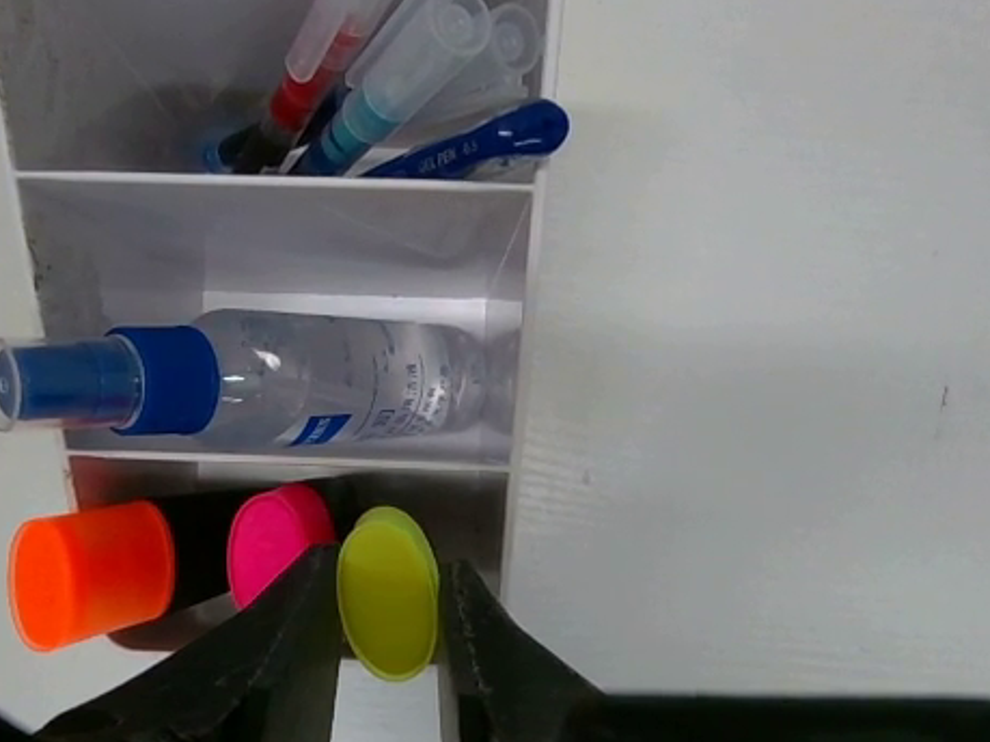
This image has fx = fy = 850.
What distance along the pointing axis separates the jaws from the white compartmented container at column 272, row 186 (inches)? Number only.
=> 2.0
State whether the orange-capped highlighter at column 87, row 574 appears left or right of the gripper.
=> left
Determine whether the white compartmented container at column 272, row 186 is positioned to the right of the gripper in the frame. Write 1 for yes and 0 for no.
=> 0
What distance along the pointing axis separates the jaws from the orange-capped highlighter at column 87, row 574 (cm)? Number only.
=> 0.7
